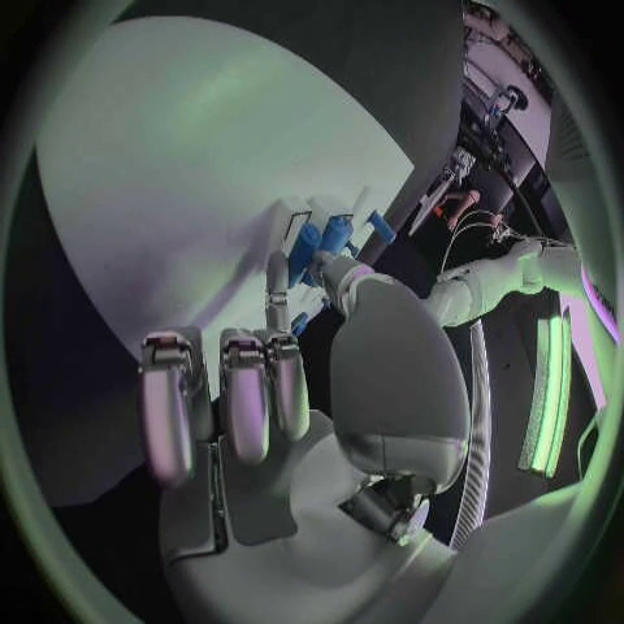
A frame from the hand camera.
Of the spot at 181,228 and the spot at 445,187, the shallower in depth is the spot at 181,228.
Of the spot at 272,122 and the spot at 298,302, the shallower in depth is the spot at 272,122.
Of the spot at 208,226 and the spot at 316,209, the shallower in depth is the spot at 208,226.
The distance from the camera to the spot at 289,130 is 0.072 m.
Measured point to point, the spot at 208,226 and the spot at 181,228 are 0.015 m apart.
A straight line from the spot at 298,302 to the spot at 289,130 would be 0.224 m long.
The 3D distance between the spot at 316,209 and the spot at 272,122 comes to 0.062 m.
